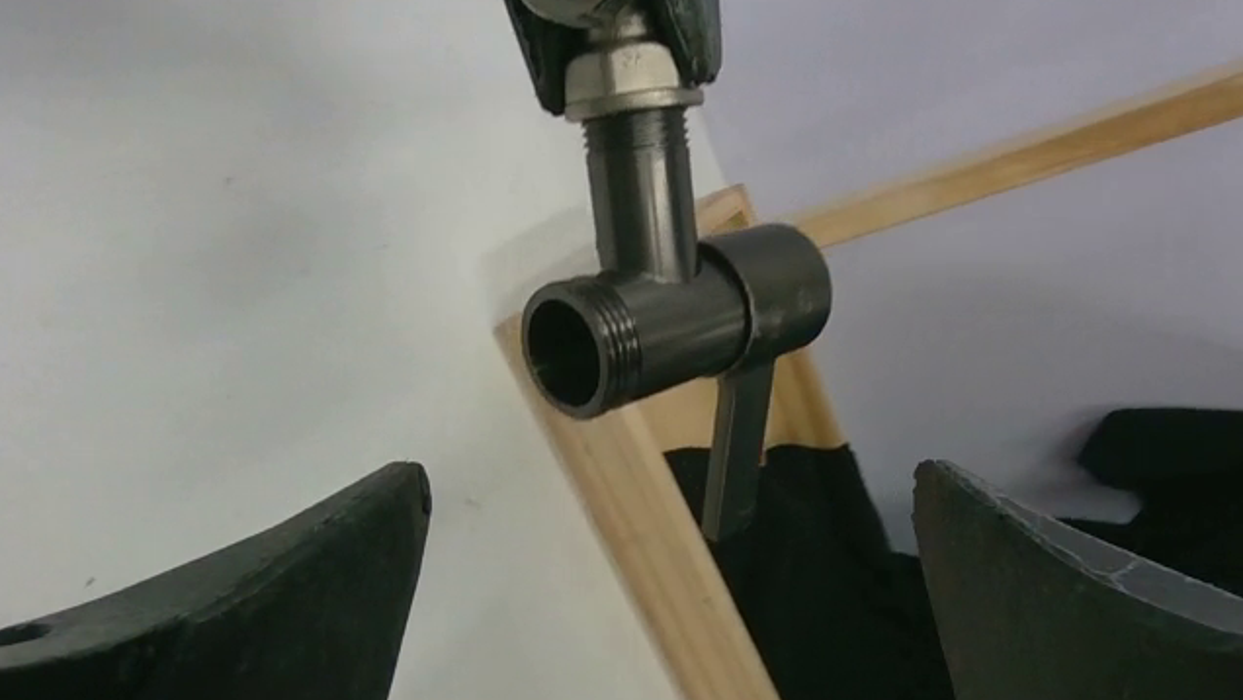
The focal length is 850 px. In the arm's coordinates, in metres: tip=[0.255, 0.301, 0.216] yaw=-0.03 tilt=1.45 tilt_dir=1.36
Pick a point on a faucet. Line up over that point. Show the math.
Faucet: pixel (673, 309)
Going straight down, the gripper lands at: (110, 608)
Error right in the picture ≈ -0.006 m (measured parallel to the ground, though from here the point appears right of the landing spot)
Error up in the picture ≈ 0.030 m
Picture right, in the arm's axes = (cos(yaw), sin(yaw)) = (cos(-0.03), sin(-0.03)) = (1.000, -0.030)
Picture up, in the arm's axes = (-sin(yaw), cos(yaw)) = (0.030, 1.000)
Move = error right * picture right + error up * picture up = -0.006 * (1.000, -0.030) + 0.030 * (0.030, 1.000) = (-0.005, 0.030) m
Target = tip + move = (0.255, 0.301) + (-0.005, 0.030) = (0.250, 0.331) m
Distance to move = sqrt((-0.005)^2 + 0.030^2) = 0.030 m
Already lined up (within 0.02 m)? 0.030 >= 0.02, so no
